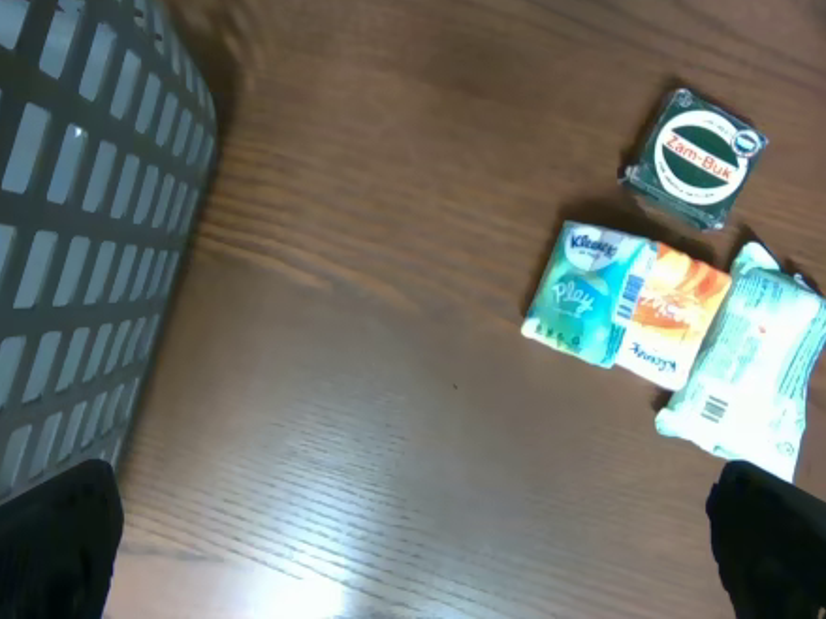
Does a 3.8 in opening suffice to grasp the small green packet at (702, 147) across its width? yes
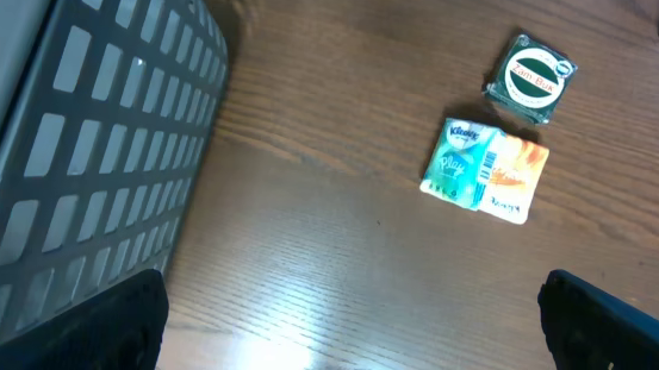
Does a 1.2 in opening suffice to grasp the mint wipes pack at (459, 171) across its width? no
